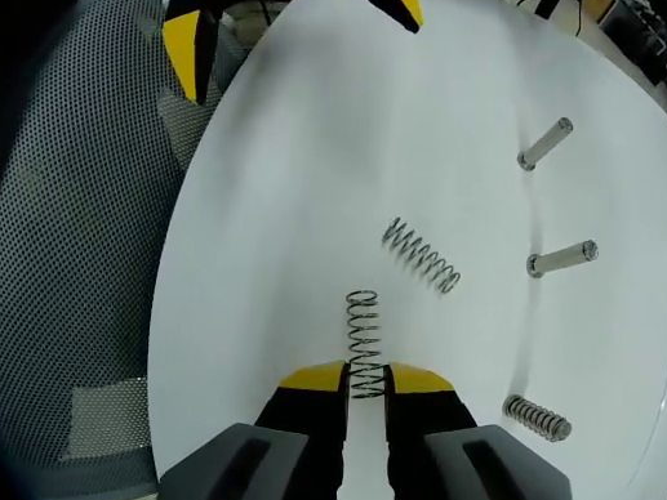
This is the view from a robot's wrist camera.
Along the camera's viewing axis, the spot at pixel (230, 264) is 0.167m out.
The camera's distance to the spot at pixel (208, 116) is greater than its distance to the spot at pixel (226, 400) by 0.064m.
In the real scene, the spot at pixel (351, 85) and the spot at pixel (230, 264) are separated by 0.164m, point to point.
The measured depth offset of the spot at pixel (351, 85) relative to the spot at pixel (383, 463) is 0.058m.
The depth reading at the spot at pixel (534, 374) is 0.138m.
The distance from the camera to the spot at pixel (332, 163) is 0.177m.
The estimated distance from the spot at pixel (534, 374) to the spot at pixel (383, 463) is 0.120m.
